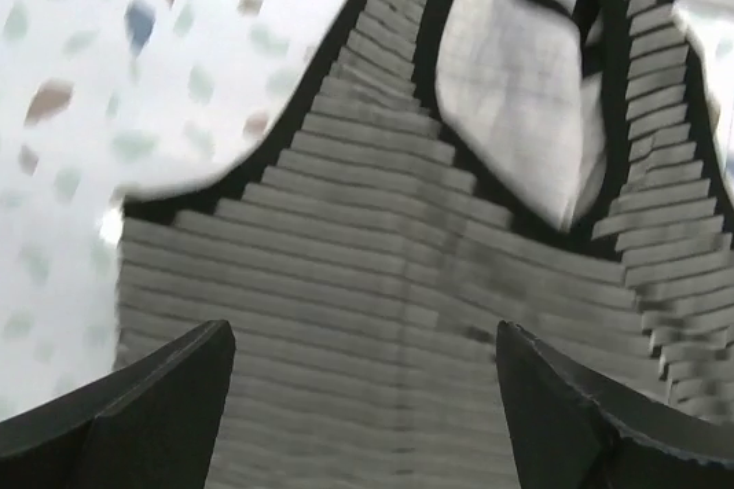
Input: How far forward until the jaws are level with the striped cloth @ (356, 253)? Give it in centimeters. Return JSON.
Output: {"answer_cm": 8.3}
